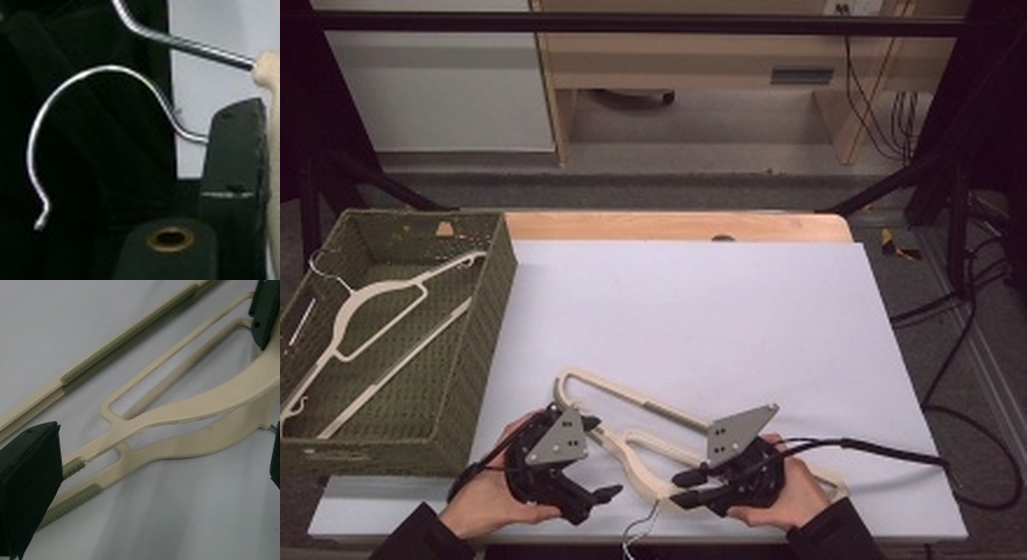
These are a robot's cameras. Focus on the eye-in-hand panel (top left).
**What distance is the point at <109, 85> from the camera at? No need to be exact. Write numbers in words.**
thirty centimetres

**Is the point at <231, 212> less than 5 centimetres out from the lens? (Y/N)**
N

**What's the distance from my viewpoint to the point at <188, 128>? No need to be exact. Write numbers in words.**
seventeen centimetres

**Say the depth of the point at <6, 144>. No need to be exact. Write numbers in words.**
twenty-four centimetres

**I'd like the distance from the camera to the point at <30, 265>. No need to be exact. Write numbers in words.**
twenty-four centimetres

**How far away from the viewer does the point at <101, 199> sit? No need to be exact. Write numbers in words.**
twenty-eight centimetres

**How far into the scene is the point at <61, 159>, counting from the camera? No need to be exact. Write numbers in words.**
twenty-six centimetres

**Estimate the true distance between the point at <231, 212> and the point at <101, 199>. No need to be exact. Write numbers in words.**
twenty-one centimetres

